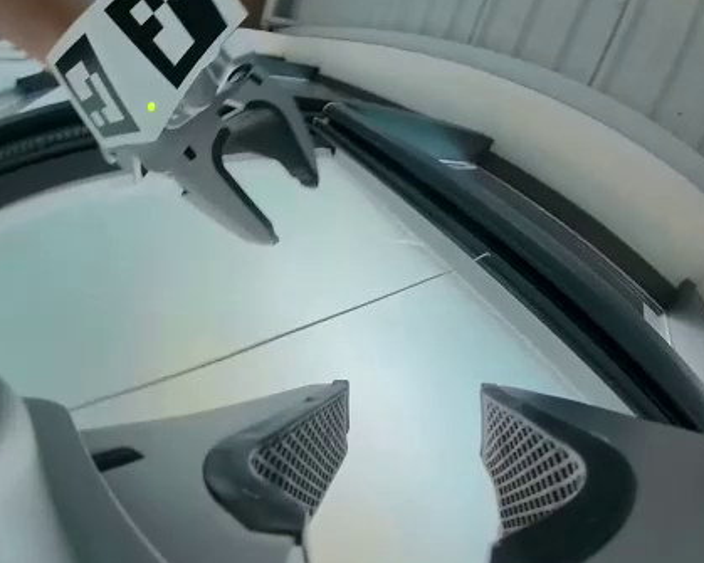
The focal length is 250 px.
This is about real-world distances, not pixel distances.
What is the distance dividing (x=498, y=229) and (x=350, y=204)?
0.230m

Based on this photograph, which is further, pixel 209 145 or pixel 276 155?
pixel 276 155

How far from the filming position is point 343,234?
329 millimetres

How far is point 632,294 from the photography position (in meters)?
0.447

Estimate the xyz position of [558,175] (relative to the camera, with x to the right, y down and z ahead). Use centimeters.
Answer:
(70.2, -36.7, 64.5)

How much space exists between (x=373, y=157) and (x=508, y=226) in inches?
8.59

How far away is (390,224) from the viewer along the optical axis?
37.1 cm

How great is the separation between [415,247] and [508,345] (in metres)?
0.177

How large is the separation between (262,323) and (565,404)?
0.212 m

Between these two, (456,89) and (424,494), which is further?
(456,89)

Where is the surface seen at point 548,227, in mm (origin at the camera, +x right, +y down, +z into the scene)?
(584, -158, 603)

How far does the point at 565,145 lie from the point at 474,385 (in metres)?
0.903

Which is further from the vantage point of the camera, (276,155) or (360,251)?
(360,251)

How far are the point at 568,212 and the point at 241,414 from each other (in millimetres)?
975

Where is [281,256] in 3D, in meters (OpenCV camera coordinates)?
(-0.077, -0.027, 0.277)

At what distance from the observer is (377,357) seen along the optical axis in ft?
0.708

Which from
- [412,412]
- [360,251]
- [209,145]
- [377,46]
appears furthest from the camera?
[377,46]

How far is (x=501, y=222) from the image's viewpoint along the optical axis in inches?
9.15

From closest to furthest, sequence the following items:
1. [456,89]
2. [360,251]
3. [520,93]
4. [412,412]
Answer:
[412,412]
[360,251]
[520,93]
[456,89]

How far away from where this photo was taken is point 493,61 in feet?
2.413

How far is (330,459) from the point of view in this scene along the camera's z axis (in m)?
0.102

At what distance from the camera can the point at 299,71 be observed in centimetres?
160.7

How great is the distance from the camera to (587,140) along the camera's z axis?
525 mm
